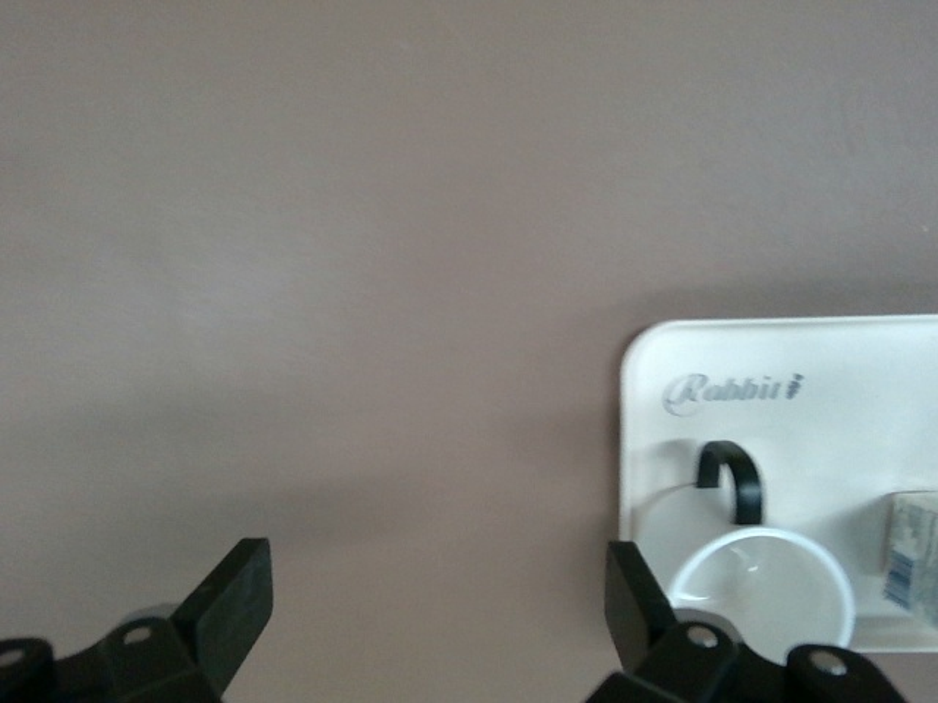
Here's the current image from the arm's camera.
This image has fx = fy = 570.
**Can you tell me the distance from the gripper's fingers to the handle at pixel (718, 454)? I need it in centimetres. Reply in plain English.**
The handle at pixel (718, 454) is 21.3 centimeters away.

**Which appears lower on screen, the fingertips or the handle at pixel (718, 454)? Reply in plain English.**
The fingertips are lower in the 2D image.

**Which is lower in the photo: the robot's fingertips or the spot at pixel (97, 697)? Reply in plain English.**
The spot at pixel (97, 697) is lower in the photo.

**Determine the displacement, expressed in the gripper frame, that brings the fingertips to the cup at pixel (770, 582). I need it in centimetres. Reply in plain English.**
The fingertips need to go 20.4 centimeters to the right, 10.2 centimeters down and 19.7 centimeters forward.

